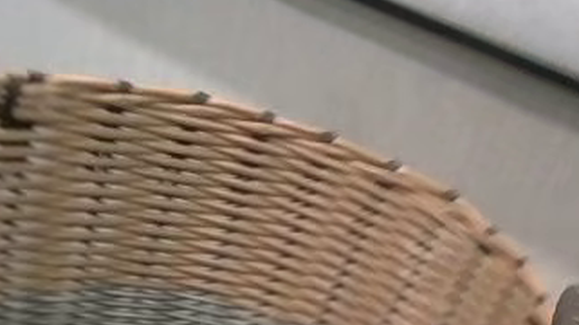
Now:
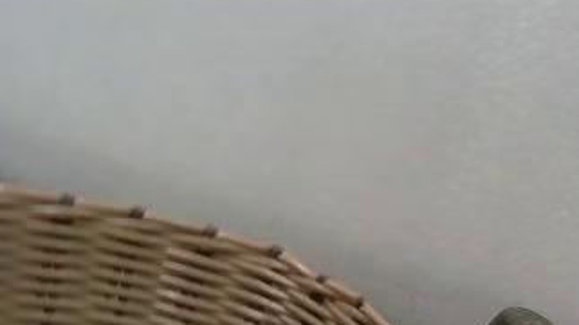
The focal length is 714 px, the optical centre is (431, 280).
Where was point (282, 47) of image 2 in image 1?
out of view
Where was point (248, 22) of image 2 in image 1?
out of view
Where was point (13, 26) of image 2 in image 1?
out of view
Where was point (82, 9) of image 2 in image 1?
out of view
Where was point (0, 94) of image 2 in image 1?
out of view
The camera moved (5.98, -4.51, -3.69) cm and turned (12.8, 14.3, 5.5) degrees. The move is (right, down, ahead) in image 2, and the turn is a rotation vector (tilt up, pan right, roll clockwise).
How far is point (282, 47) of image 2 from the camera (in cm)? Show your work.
Match in image 1: out of view, so can't triangulate
Estimated depth ≈ 49.6 cm
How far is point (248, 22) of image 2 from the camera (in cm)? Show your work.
Match in image 1: out of view, so can't triangulate
Estimated depth ≈ 50.0 cm
